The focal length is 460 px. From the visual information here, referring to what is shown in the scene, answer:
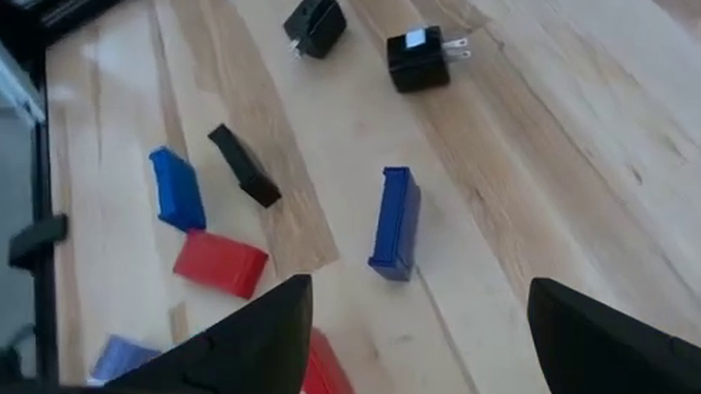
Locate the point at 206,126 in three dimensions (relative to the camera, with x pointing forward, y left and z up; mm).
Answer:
(405, 122, 60)

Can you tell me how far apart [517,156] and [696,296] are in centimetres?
12.4

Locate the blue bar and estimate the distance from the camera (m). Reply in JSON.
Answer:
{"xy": [396, 221], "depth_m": 0.265}

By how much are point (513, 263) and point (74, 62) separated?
50.0cm

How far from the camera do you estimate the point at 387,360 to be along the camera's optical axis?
0.267m

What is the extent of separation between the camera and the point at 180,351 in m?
0.069

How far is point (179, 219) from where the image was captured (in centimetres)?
33.7

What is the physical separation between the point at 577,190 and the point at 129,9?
0.496 meters

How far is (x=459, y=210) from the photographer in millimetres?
290

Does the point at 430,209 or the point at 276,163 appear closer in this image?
the point at 430,209

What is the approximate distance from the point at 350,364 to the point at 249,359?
0.220m

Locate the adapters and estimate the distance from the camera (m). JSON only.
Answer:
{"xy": [419, 62], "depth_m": 0.315}

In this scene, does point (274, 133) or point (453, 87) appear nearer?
point (453, 87)

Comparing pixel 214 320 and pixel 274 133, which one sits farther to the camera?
pixel 274 133

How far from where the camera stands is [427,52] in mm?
313

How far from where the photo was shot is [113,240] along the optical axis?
0.388 m

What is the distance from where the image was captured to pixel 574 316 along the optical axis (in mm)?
82

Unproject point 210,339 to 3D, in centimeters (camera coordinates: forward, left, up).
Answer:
(7.3, 2.2, -2.2)

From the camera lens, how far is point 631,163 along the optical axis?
264 mm
